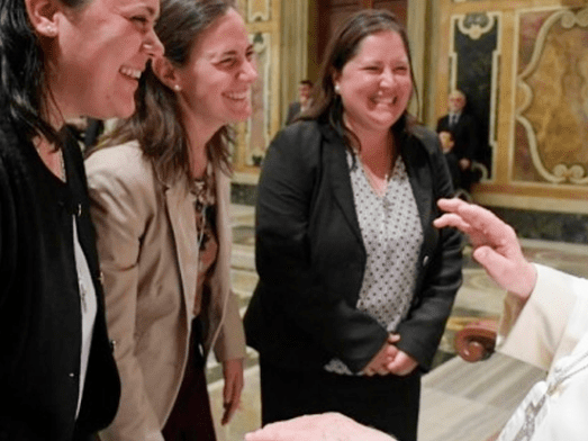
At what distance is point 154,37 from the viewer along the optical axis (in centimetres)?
135

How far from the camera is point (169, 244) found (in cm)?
170

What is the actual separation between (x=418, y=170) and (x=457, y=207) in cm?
50

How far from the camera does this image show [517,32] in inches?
312

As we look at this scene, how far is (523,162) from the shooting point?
7.99 meters

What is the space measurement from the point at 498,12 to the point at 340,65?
6.48 meters

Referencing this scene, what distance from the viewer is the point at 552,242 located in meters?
7.74

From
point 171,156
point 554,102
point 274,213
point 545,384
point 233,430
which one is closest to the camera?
point 545,384

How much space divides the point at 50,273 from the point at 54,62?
0.36 meters

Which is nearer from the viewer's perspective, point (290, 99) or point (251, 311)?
point (251, 311)

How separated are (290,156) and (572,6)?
6.42 m

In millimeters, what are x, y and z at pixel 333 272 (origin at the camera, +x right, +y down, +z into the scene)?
(117, 153, 2111)

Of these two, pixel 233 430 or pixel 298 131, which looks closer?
pixel 298 131

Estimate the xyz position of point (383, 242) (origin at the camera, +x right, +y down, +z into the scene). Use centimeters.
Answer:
(27, 7, 215)

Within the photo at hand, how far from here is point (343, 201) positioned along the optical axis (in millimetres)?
2120

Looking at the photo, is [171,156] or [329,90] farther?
[329,90]

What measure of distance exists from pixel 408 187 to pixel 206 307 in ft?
2.39

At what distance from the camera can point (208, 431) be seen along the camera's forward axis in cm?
197

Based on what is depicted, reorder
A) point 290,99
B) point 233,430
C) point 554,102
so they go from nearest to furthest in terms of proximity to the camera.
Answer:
point 233,430
point 554,102
point 290,99

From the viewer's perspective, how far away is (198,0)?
1850 mm

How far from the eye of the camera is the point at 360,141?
2215mm

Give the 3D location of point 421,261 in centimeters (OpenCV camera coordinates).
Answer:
(40, 13, 223)

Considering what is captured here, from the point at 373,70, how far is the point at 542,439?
124 centimetres
